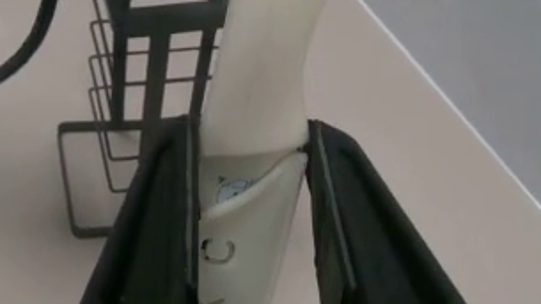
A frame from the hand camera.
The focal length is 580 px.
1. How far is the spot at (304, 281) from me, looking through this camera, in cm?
49.8
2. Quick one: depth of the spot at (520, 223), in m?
0.648
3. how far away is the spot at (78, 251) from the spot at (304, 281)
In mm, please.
189
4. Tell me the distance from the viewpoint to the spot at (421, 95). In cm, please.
76.2
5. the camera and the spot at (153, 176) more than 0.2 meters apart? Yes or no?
No
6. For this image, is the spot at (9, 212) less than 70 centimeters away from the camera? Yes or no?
Yes
